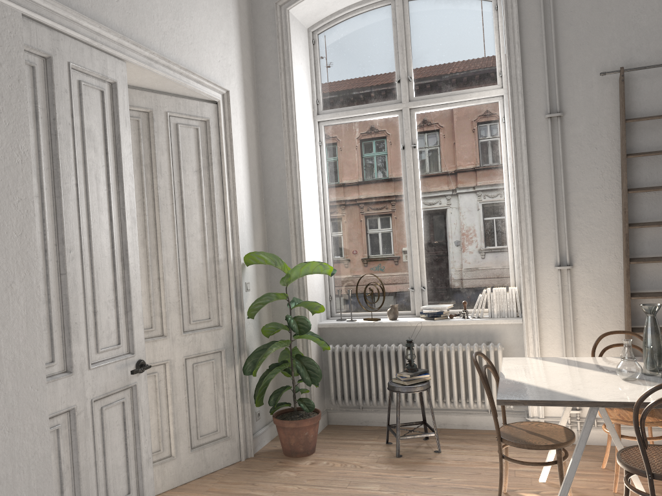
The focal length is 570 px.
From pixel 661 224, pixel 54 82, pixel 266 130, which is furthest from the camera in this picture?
pixel 266 130

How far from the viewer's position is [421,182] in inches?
206

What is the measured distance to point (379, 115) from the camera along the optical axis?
5.31m

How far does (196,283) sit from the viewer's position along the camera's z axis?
4.28 metres

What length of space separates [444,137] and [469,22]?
102 centimetres

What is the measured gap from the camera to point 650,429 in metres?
3.78

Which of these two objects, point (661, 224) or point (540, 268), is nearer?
point (661, 224)

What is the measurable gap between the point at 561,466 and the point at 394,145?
10.2 ft

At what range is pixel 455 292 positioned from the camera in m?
5.15

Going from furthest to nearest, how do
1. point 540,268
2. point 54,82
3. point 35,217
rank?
point 540,268 → point 54,82 → point 35,217

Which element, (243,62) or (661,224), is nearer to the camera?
(661,224)

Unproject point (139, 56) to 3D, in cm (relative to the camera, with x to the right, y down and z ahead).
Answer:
(-118, -121, 354)

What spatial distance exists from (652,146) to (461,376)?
226 cm

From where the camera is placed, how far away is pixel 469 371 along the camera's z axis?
4.71 metres

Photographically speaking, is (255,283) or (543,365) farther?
(255,283)

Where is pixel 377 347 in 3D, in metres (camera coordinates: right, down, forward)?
(0.40, 0.82, 4.96)

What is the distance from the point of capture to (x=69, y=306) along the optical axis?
289 centimetres

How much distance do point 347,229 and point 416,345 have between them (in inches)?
50.7

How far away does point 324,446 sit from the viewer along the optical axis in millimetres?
4696

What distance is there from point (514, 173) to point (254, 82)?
2.40m

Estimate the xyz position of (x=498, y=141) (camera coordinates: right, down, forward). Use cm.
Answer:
(146, -98, 500)

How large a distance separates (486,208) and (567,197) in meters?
0.80

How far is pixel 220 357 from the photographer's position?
14.5 feet
